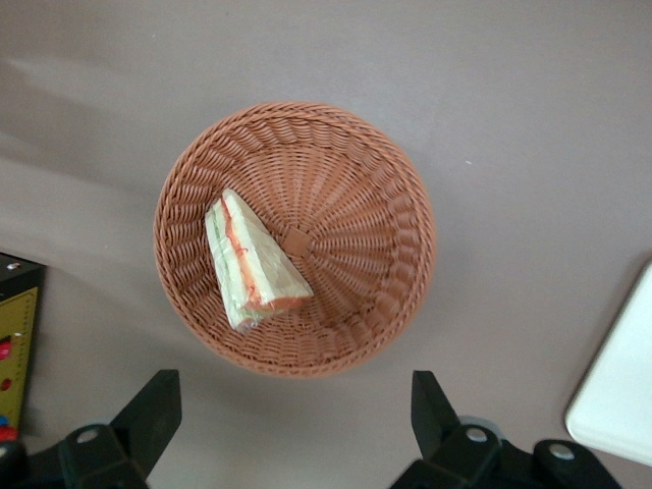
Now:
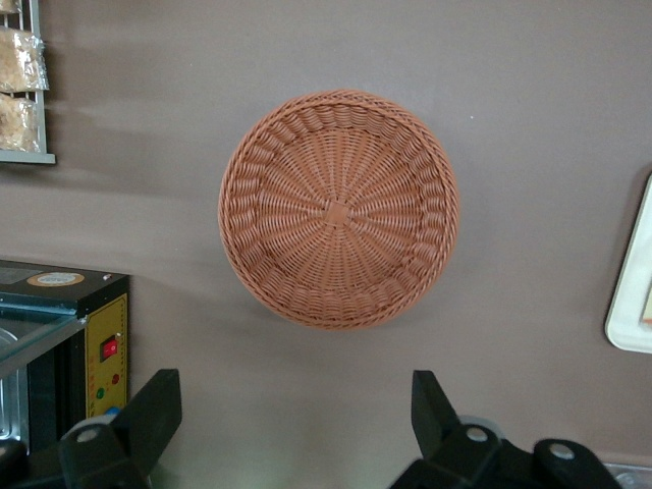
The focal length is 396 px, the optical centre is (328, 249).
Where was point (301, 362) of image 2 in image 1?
[229, 395]
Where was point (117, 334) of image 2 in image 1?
[15, 334]
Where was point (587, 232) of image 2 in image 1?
[568, 312]
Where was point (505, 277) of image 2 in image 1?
[471, 344]
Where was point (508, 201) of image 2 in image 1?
[490, 262]
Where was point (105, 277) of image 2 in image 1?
[10, 267]
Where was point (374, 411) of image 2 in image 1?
[301, 460]
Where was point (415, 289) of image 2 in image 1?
[367, 346]
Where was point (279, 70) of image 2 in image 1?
[257, 64]
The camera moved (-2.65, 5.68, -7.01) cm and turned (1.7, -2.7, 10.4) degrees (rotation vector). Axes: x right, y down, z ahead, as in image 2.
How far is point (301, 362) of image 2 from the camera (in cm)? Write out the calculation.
In image 1: (229, 395)
Lens distortion: small
With the camera's turn undone = (229, 395) rotated by (-1.7, 2.7, -10.4) degrees = (276, 421)
Shift in y = 421 - 362 = 59 px
Pixels from centre = 421 - 249 = 172 px
Depth = (focal length * move down - pixels from centre * move ahead) / shift = (396 * 5.68 - 172 * (-7.01)) / 59 = (2249.28 - (-1205.72)) / 59 = 3455 / 59 = 58.6 cm
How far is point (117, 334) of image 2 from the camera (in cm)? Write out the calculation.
In image 1: (15, 334)
Lens distortion: small
With the camera's turn undone = (15, 334) rotated by (-1.7, 2.7, -10.4) degrees = (62, 395)
Shift in y = 395 - 334 = 61 px
Pixels from centre = 395 - 249 = 146 px
Depth = (focal length * move down - pixels from centre * move ahead) / shift = (396 * 5.68 - 146 * (-7.01)) / 61 = (2249.28 - (-1023.46)) / 61 = 3272.74 / 61 = 53.7 cm
